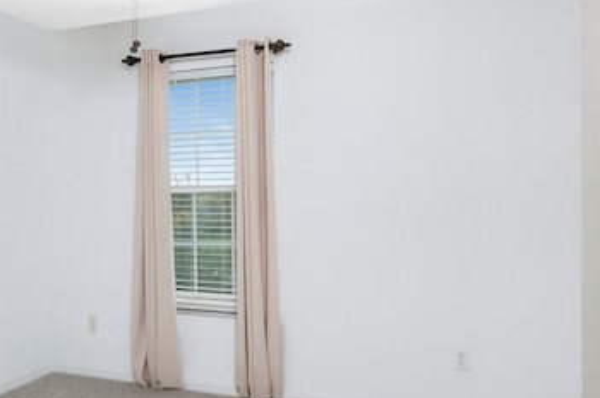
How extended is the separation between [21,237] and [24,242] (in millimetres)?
48

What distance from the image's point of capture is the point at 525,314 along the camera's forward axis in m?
3.03

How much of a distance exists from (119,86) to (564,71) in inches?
107

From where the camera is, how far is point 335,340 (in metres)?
3.30

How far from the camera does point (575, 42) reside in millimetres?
2974

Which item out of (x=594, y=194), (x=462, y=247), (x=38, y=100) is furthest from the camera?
(x=38, y=100)

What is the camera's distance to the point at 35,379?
360 centimetres

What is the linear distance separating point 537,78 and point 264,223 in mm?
1672

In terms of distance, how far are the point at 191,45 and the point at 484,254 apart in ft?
7.30

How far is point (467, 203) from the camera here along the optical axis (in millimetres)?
3118

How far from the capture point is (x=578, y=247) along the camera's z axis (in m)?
2.96

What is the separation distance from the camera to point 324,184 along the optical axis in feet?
10.9

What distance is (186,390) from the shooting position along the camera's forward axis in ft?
11.5

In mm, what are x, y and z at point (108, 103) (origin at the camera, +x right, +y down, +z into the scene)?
(-1366, -678, 3739)

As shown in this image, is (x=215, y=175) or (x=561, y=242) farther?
(x=215, y=175)

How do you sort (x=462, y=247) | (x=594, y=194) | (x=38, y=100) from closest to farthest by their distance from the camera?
(x=594, y=194) → (x=462, y=247) → (x=38, y=100)

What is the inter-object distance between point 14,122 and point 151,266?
137 cm

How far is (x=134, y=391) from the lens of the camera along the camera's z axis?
3444mm

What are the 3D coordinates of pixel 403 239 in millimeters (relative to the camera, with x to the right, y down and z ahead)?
(577, 232, 3201)

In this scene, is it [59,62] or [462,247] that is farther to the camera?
[59,62]

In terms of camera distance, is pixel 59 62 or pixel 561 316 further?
pixel 59 62

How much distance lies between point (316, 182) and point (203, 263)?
0.97 meters

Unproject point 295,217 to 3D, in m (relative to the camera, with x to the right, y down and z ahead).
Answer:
(-0.04, 0.11, 3.37)
